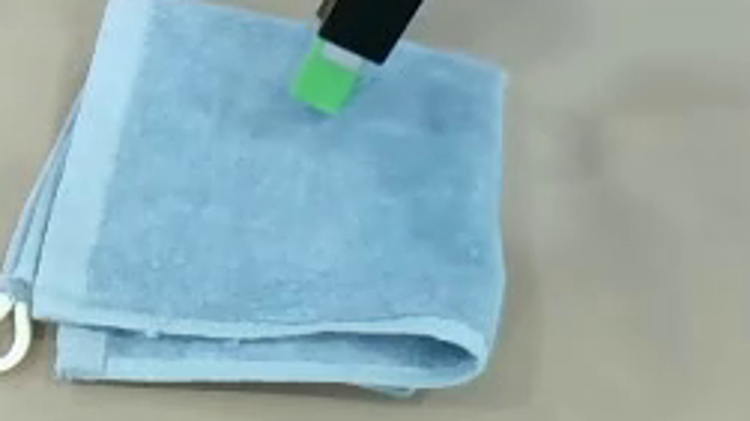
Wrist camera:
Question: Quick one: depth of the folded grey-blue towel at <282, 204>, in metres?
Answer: 0.449 metres.

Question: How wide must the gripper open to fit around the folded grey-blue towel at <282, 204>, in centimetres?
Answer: 19.7 centimetres.

